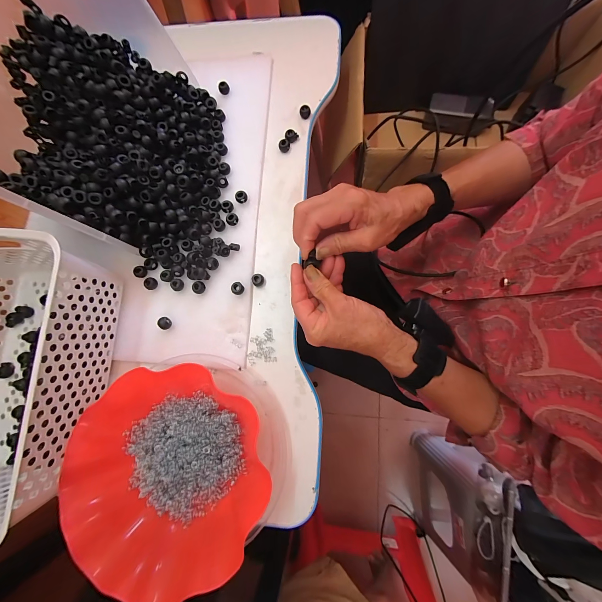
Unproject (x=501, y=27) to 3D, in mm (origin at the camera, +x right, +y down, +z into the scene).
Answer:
(386, -526, 497)

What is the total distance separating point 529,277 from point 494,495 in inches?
22.86

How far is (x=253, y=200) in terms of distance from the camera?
39.4 cm

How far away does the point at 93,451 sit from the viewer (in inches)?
11.79

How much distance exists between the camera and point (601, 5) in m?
0.454

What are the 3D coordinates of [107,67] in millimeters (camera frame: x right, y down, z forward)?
(-260, -315, 348)

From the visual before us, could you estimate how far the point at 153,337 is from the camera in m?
0.357

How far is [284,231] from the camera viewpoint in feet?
1.251

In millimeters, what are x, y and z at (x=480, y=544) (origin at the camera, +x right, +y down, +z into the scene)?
(398, 538, 572)

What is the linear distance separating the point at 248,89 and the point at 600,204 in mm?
487

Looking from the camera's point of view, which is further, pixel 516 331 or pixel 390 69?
pixel 390 69

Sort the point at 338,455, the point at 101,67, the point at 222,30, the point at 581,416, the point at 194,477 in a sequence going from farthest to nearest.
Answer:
the point at 338,455 > the point at 222,30 > the point at 101,67 > the point at 194,477 > the point at 581,416

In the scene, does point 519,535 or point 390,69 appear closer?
point 519,535

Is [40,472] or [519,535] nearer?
[40,472]

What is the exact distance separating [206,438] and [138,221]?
293 mm

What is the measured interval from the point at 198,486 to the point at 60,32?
607mm

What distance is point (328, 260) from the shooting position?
297mm

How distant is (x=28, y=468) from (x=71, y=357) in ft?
0.359

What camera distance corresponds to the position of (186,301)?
36.5cm

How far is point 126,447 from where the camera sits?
323 millimetres

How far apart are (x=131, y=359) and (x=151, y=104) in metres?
0.367

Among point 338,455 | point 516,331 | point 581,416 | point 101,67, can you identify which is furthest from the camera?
point 338,455

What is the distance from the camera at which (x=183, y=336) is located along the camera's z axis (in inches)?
14.02
